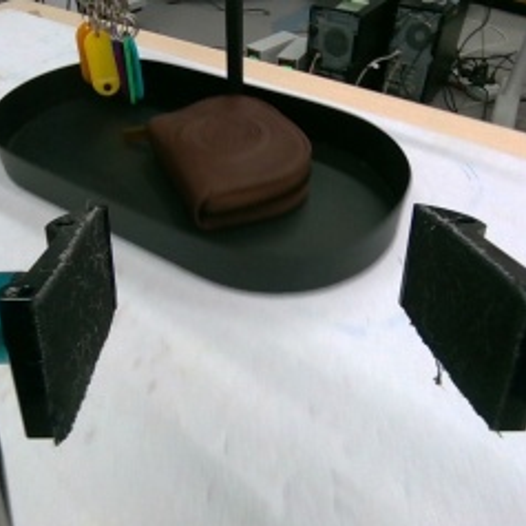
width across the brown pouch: 84 mm.
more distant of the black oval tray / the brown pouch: The black oval tray.
